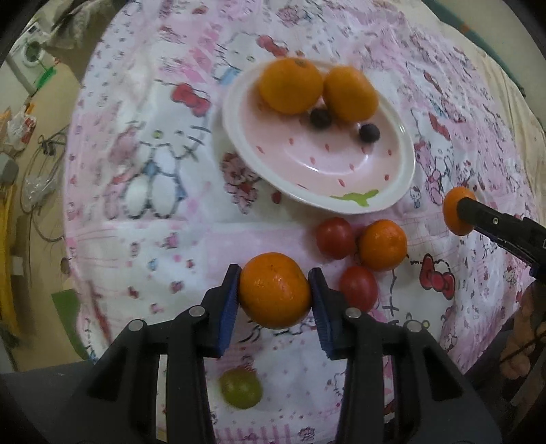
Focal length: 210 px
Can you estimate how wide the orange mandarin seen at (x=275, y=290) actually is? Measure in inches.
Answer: Around 1.4 in, I'd say.
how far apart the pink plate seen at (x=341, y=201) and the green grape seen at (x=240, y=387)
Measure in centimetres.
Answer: About 15.5 cm.
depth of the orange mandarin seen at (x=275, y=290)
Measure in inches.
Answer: Depth: 3.7 in.
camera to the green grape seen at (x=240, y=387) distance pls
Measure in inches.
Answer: Looks like 4.1 in.
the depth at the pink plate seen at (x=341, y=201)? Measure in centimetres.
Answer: Approximately 15.8 cm.
